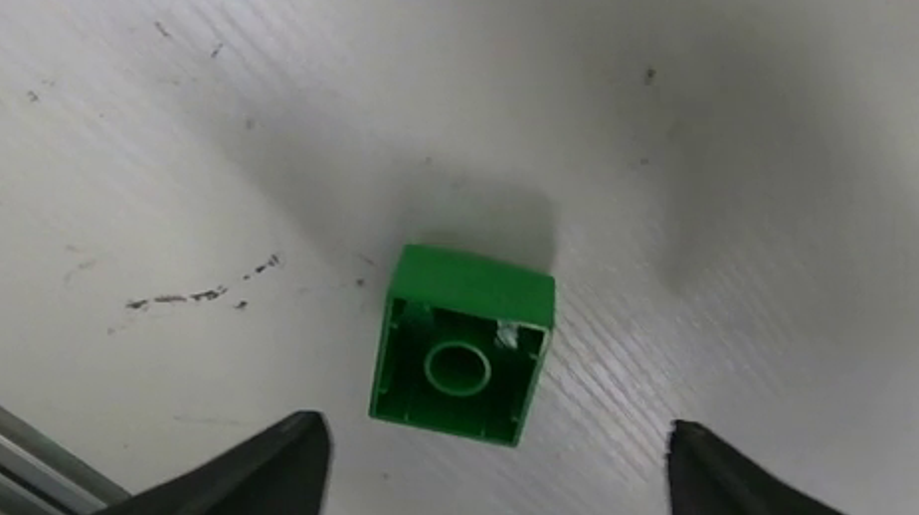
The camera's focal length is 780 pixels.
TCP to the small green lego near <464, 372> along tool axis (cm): 1.4
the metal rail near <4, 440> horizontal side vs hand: left
